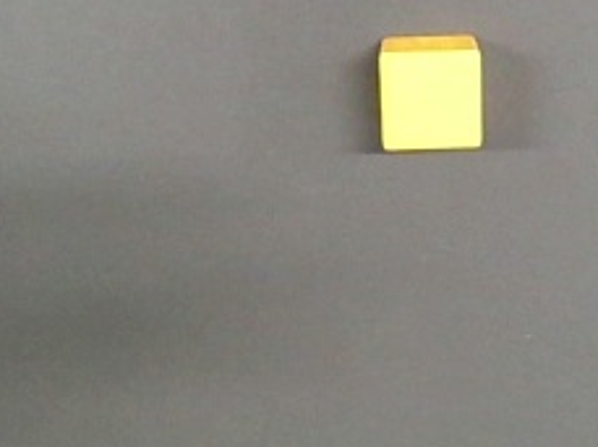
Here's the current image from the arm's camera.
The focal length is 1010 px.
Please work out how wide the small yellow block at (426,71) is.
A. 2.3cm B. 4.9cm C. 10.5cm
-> B. 4.9cm
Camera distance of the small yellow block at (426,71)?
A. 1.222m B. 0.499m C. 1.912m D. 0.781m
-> B. 0.499m
